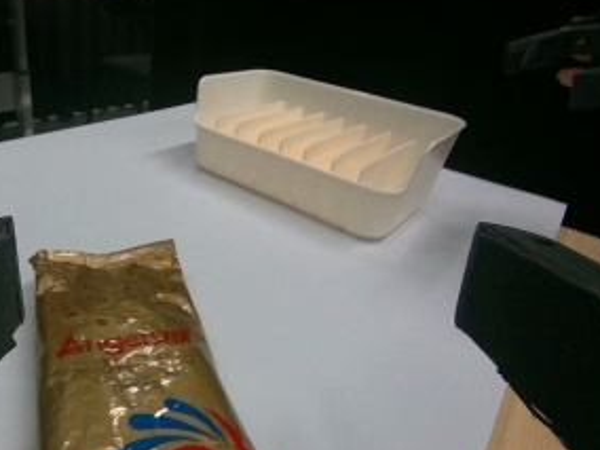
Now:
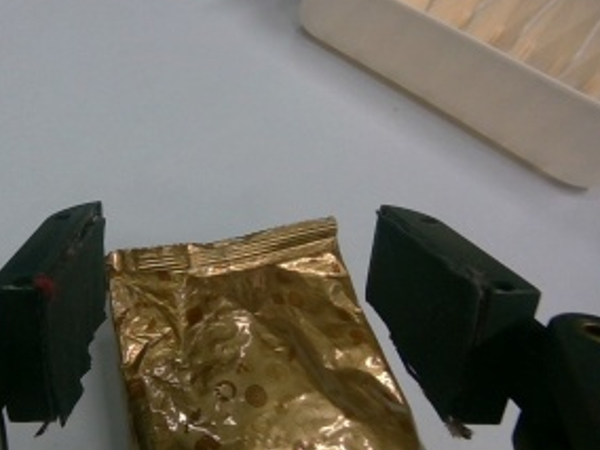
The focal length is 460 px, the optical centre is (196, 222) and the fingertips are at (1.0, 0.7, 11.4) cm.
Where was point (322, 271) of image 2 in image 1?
[163, 265]
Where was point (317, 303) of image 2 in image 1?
[156, 278]
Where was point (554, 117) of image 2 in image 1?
[336, 193]
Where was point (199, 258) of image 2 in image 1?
[91, 260]
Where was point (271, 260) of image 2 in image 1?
[133, 261]
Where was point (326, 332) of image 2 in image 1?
[156, 287]
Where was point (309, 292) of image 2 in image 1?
[153, 274]
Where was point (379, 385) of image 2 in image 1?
[181, 308]
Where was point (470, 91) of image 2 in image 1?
[292, 187]
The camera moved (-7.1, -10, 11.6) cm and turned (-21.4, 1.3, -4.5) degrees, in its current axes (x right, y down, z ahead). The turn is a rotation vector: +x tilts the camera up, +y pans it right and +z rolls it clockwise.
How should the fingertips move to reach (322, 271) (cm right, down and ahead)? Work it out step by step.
Same point in image 1: (163, 265)
Lens distortion: small
Corrected for the turn = (163, 265) rotated by (21.4, -1.3, 4.5) degrees = (155, 86)
Shift in y = 86 − 271 = -185 px
Pixels from centre = 86 − 222 = -136 px
Depth = (focal length × move down − pixels from centre × move ahead) ÷ shift = (460 × (-10) − (-136) × 11.6) ÷ (-185) = (-4600 − (-1577.6)) ÷ (-185) = -3022.4 ÷ (-185) = 16.3 cm
Right of the camera = (x − centre x) × depth ÷ focal length = (322 − 196) × 16.3 ÷ 460 = 4.5 cm
Down from the camera = (y − centre y) × depth ÷ focal length = (271 − 222) × 16.3 ÷ 460 = 1.7 cm
From the fingertips = (right, down, depth) − fingertips = (4.5, 1.7, 16.3) − (1.0, 0.7, 11.4) = (3.5, 1.0, 4.9) cm
Would the fingertips close on that exact spot? no
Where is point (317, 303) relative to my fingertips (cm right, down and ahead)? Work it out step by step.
Same point in image 1: (156, 278)
Lens distortion: small
Corrected for the turn = (156, 278) rotated by (21.4, -1.3, 4.5) degrees = (147, 100)
Shift in y = 100 − 303 = -203 px
Pixels from centre = 100 − 222 = -122 px
Depth = (focal length × move down − pixels from centre × move ahead) ÷ shift = (460 × (-10) − (-122) × 11.6) ÷ (-203) = (-4600 − (-1415.2)) ÷ (-203) = -3184.8 ÷ (-203) = 15.7 cm
Right of the camera = (x − centre x) × depth ÷ focal length = (317 − 196) × 15.7 ÷ 460 = 4.1 cm
Down from the camera = (y − centre y) × depth ÷ focal length = (303 − 222) × 15.7 ÷ 460 = 2.8 cm
From the fingertips = (right, down, depth) − fingertips = (4.1, 2.8, 15.7) − (1.0, 0.7, 11.4) = (3.1, 2.1, 4.3) cm
Would the fingertips close on that exact spot? no
